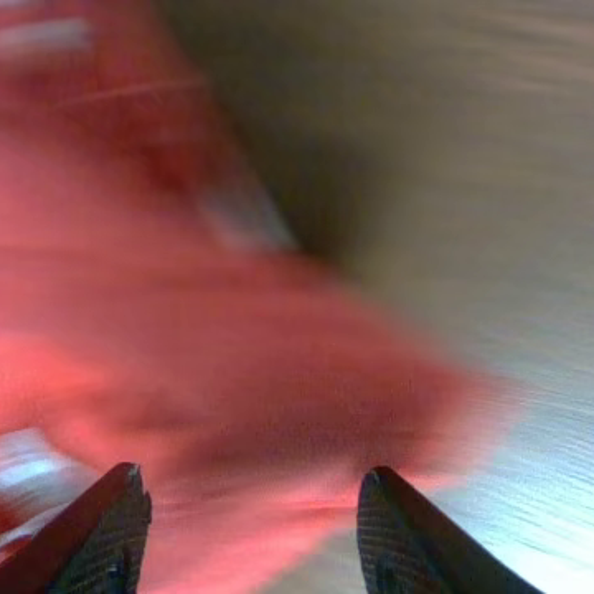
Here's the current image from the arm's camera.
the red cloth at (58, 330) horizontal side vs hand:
left
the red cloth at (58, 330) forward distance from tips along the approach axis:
5 cm
